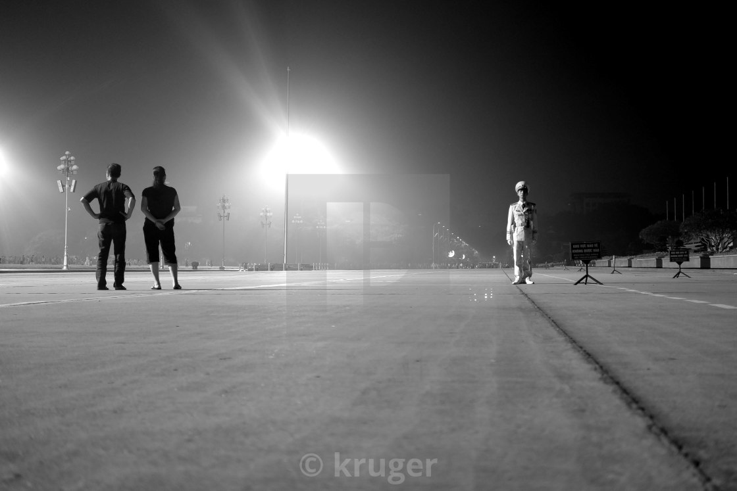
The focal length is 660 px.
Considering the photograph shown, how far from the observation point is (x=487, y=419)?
6.29 ft

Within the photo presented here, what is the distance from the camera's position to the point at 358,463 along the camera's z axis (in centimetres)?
154

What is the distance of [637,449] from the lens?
63.5 inches

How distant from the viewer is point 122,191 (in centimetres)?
1002

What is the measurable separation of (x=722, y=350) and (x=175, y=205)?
877cm

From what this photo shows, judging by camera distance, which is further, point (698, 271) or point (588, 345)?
point (698, 271)

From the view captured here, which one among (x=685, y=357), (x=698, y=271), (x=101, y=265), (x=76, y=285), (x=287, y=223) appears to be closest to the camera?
(x=685, y=357)

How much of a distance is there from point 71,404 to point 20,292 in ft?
28.3

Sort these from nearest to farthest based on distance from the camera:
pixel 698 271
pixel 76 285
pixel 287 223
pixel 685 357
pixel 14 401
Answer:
1. pixel 14 401
2. pixel 685 357
3. pixel 76 285
4. pixel 698 271
5. pixel 287 223

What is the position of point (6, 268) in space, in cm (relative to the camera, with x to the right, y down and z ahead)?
(-2505, 159, 4572)

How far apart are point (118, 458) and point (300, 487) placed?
0.47 metres

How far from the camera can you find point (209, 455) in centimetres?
158

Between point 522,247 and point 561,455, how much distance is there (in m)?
12.3

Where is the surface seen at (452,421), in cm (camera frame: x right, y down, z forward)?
(24, 51, 190)

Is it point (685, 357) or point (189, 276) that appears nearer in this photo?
point (685, 357)

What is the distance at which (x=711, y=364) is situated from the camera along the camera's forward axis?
2977mm

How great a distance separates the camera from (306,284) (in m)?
13.2

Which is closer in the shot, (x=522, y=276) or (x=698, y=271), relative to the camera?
(x=522, y=276)

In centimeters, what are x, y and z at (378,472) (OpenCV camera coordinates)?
(2, 51, 148)

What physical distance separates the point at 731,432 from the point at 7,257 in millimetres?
83378

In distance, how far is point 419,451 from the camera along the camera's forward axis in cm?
161

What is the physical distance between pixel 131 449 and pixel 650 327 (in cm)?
397

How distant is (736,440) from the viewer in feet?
5.60
